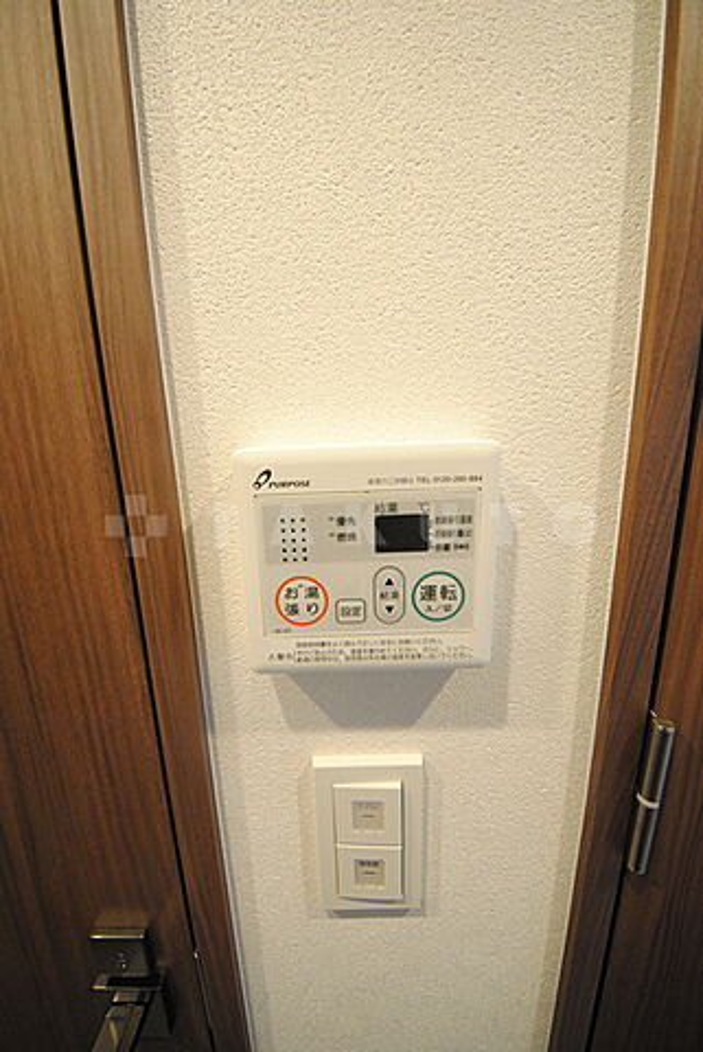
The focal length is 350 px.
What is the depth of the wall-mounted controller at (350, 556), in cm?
19.0
